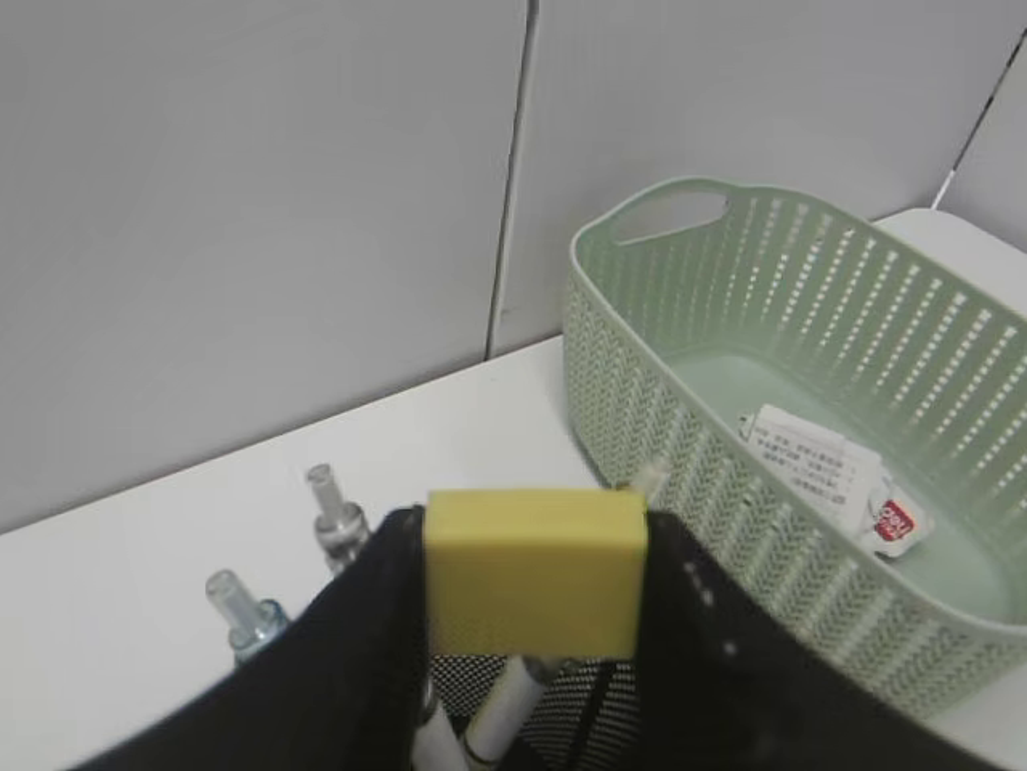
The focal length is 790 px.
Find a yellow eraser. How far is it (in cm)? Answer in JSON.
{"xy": [535, 575], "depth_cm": 10.7}
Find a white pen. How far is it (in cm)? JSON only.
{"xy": [501, 707], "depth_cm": 18.4}
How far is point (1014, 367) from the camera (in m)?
0.314
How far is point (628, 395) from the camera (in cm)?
28.2
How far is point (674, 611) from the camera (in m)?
0.094
